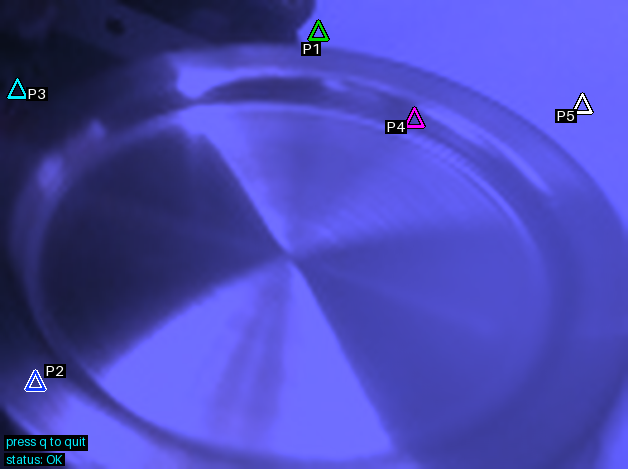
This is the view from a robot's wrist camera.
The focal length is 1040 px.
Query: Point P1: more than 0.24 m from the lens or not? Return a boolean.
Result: true
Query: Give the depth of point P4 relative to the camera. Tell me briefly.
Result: Estimated at 0.133 m.
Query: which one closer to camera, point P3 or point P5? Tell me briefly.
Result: Point P3, it seems.
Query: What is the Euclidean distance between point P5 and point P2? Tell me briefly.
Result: Approximately 0.400 m.
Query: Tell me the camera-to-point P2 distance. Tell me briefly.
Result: Estimated at 0.099 m.
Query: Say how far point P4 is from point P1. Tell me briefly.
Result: Approximately 0.360 m.
